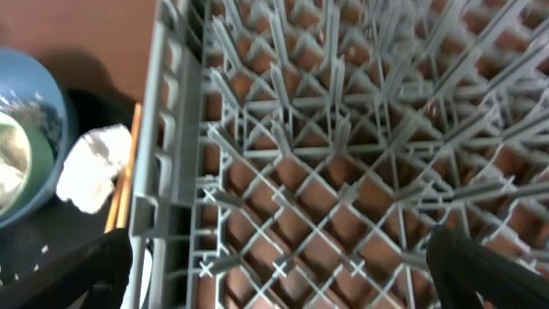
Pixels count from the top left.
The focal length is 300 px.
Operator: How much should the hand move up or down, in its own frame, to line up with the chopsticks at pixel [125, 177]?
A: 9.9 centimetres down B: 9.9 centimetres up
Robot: A
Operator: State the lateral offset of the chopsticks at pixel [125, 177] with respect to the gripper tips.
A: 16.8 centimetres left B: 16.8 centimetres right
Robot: A
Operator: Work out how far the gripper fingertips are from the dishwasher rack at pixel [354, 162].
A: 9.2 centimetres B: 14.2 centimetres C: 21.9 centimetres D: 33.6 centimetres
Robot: C
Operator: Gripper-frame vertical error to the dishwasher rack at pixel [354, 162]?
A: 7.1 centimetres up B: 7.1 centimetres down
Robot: B
